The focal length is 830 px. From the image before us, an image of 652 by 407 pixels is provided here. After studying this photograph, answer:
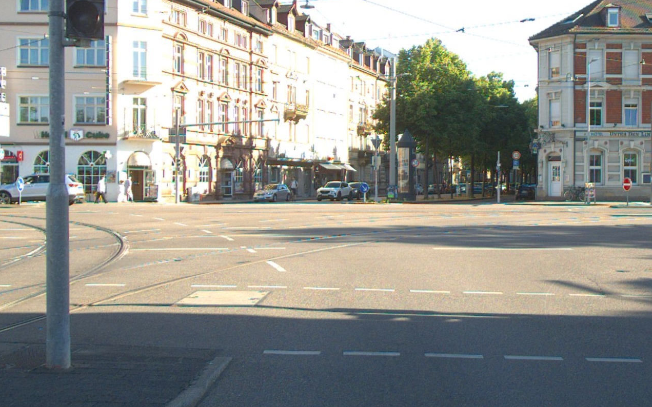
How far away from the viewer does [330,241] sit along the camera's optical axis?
18.1 meters

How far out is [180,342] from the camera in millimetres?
7374

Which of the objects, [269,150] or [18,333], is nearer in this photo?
[18,333]

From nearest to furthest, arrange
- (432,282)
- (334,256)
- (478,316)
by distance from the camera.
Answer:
(478,316)
(432,282)
(334,256)

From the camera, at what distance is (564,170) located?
5683 cm

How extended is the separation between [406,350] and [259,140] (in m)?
68.4

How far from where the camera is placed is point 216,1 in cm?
7191

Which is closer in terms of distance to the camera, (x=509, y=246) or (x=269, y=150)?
(x=509, y=246)

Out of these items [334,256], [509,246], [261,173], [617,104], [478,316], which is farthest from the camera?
[261,173]

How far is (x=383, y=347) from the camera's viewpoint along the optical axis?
7.24 m

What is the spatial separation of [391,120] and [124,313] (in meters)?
53.5

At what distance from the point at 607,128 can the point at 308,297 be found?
5047cm

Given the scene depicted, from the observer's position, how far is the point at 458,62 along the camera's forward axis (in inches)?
2738

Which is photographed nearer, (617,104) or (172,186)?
(617,104)

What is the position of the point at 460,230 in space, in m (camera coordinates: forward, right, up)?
(21.73, 3.56, -0.68)

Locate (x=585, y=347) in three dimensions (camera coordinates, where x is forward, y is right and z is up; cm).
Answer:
(728, 231, -123)

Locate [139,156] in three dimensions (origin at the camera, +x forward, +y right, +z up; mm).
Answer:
(58628, -12813, 3133)

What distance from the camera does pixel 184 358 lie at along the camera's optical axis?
688 cm

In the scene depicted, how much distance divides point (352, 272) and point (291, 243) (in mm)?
5117

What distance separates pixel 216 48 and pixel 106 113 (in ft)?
42.3

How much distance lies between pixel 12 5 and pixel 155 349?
57.3 m

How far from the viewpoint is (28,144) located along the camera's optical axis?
2321 inches

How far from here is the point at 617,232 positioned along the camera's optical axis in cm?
2085
